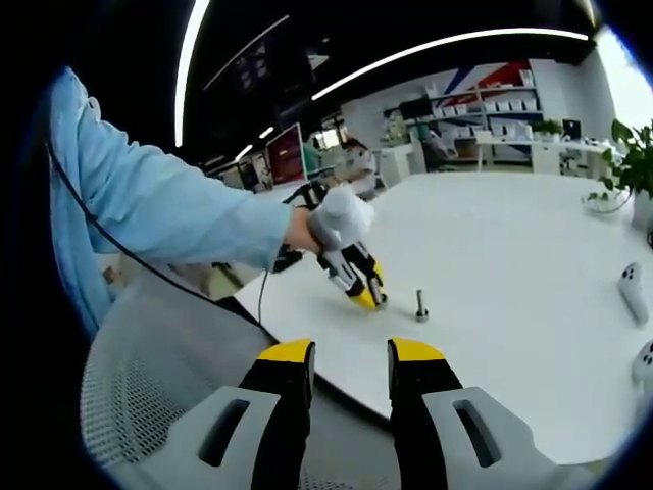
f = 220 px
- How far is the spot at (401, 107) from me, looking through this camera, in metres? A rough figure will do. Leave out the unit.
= 3.79
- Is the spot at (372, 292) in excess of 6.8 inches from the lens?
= Yes
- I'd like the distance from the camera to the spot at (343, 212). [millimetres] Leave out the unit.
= 251
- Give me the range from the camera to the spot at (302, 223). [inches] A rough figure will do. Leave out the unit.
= 11
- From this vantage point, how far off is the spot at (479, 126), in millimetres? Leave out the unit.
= 4047
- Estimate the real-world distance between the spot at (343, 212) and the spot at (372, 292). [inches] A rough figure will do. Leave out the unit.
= 6
